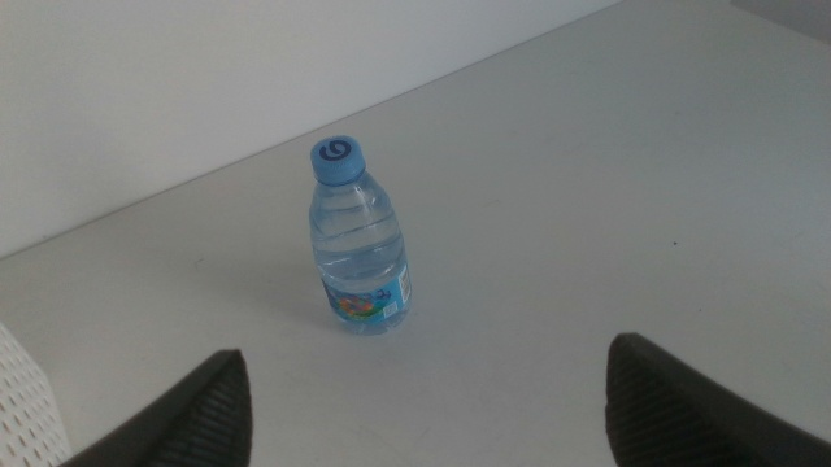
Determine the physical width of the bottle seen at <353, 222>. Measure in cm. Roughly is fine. 6 centimeters
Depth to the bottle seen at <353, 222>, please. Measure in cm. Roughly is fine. 37 centimeters
